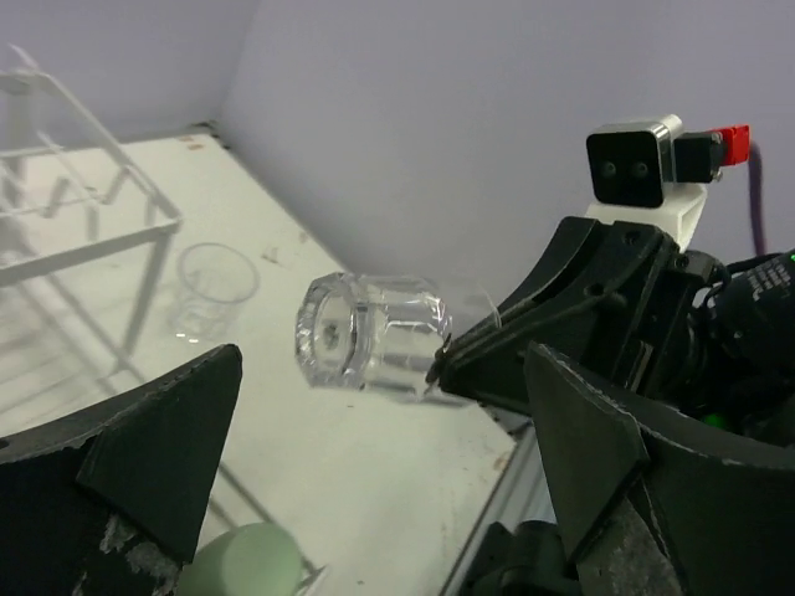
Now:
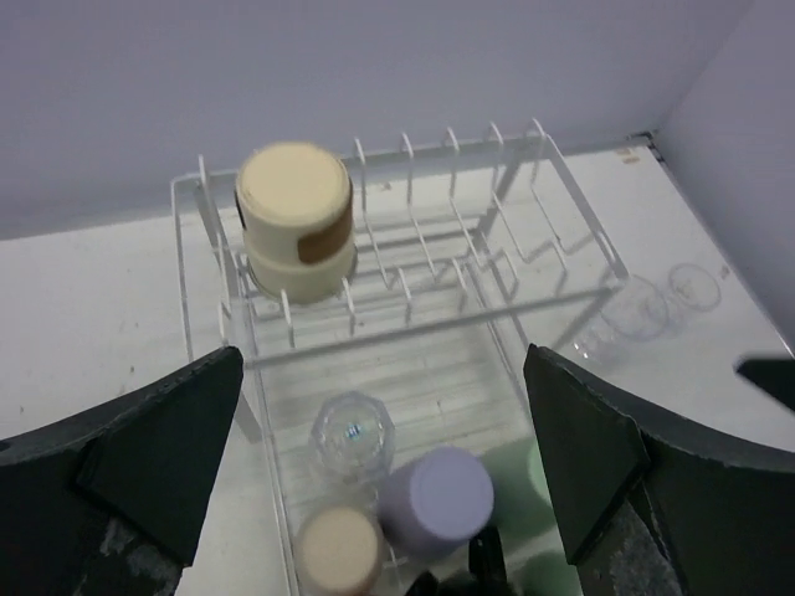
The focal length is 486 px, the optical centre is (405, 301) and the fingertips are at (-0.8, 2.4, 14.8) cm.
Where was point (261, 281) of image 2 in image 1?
out of view
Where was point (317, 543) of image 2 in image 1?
out of view
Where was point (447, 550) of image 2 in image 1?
out of view
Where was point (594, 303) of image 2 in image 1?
[153, 255]
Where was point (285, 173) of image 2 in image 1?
out of view
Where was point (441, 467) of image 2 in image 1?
out of view
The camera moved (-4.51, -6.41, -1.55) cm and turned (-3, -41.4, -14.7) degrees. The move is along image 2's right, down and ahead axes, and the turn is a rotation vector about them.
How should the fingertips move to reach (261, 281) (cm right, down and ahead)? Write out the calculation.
Match in image 1: out of view, so can't triangulate
Estimated depth ~ 31.6 cm
Right of the camera = (x - centre x) * depth / focal length = (261 - 405) * 31.6 / 486 = -9.4 cm
Down from the camera = (y - centre y) * depth / focal length = (281 - 301) * 31.6 / 486 = -1.3 cm
From the fingertips = (right, down, depth) - fingertips = (-9.4, -1.3, 31.6) - (-0.8, 2.4, 14.8) = (-8.6, -3.7, 16.8) cm
Between the fingers? no
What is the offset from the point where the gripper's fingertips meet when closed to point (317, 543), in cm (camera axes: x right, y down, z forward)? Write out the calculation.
Match in image 1: out of view, so can't triangulate
Estimated depth ~ 33.1 cm
Right of the camera ~ -6.1 cm
Down from the camera ~ 16.6 cm
From the fingertips = (right, down, depth) - fingertips = (-6.1, 16.6, 33.1) - (-0.8, 2.4, 14.8) = (-5.3, 14.2, 18.3) cm
Between the fingers? no
